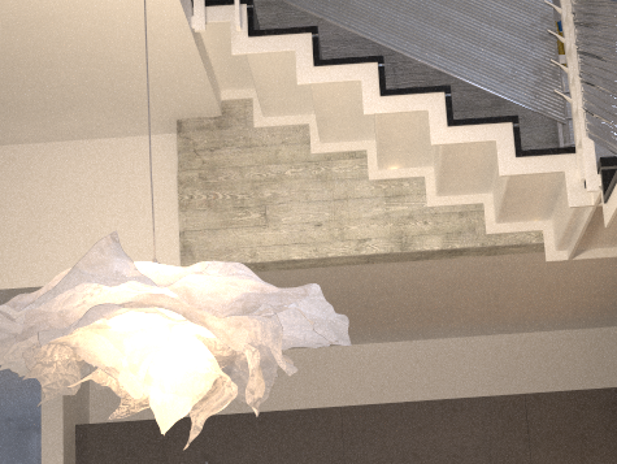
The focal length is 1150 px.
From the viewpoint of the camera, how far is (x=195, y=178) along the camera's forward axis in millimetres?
6177

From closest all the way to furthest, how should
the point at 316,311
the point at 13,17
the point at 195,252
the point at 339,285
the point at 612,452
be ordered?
1. the point at 316,311
2. the point at 13,17
3. the point at 195,252
4. the point at 339,285
5. the point at 612,452

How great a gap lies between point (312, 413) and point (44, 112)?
261 cm

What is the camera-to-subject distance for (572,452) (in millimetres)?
7228

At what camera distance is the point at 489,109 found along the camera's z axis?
617 centimetres

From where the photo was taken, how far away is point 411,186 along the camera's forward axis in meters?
6.07

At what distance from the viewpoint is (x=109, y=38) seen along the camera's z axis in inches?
214

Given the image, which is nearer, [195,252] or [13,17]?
[13,17]

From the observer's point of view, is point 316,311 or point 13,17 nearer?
point 316,311

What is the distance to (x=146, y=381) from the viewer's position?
10.8ft

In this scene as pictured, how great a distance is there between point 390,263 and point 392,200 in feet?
1.13

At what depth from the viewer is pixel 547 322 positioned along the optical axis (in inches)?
300

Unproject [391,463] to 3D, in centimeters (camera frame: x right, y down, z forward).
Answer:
(53, 149, 730)

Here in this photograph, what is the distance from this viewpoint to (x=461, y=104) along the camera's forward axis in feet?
20.3

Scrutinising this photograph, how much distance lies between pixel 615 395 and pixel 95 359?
489 cm

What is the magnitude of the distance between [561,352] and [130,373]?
5.07 m

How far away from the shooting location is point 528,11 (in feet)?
17.5

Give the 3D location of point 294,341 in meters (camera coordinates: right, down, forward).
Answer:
(-0.05, 0.35, 3.63)

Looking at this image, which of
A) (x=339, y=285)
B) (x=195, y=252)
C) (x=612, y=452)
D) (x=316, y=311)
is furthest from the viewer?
(x=612, y=452)

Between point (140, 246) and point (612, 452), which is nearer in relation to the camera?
point (140, 246)

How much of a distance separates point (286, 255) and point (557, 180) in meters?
1.47

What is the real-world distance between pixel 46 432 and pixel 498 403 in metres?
2.89

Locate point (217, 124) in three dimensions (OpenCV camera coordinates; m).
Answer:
(-0.48, -0.57, 6.27)
